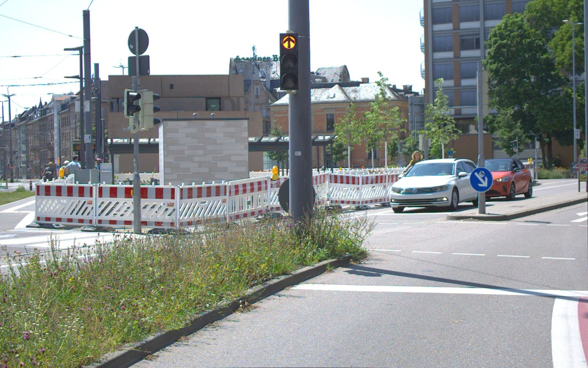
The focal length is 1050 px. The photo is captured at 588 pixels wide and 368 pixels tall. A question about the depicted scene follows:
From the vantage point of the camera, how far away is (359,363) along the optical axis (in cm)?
794

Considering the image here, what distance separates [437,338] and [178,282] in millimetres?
2426

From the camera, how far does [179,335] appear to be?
27.8ft

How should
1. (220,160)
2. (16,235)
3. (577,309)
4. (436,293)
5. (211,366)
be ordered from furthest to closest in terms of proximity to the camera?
(220,160) → (16,235) → (436,293) → (577,309) → (211,366)

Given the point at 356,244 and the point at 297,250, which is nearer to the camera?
the point at 297,250

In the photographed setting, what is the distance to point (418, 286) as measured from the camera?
41.3 ft

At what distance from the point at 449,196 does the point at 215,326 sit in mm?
19995

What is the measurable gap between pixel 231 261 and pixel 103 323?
2917 millimetres

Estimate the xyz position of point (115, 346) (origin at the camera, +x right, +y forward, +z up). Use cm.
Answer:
(-129, 771, -121)

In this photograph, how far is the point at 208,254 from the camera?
424 inches

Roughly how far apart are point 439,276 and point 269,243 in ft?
8.96

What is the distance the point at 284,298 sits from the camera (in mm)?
11433

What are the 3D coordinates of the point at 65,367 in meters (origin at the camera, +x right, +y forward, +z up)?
(-1.37, 6.35, -1.12)

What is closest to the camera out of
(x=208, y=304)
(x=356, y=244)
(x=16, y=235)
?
(x=208, y=304)

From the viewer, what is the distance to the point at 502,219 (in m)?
24.3

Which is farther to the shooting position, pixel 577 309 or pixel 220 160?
pixel 220 160

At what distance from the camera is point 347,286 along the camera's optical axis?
12565mm

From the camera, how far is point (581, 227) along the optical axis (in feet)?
73.3

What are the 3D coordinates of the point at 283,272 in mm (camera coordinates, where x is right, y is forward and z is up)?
(-100, 12459, -1081)

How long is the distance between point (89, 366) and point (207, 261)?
3.86 metres

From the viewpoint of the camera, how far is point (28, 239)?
21582mm

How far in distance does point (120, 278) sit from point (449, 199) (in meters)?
20.9
